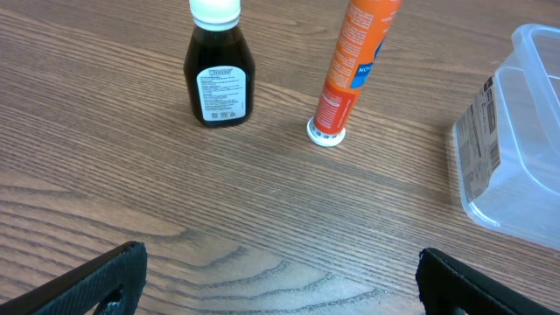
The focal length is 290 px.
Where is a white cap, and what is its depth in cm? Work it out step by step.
Position in the image: (216, 13)
Edge pixels: (193, 15), (239, 15)
Span in pixels = 239 - 193 = 46 px
Real span ≈ 2.7 cm
Distance = focal length · real span / span in pixels = 290 · 2.7 / 46 = 17.0 cm
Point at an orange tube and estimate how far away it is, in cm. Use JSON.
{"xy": [370, 13], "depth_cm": 15.2}
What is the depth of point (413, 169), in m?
0.245
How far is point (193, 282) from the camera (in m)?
0.177
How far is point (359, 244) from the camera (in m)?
0.203
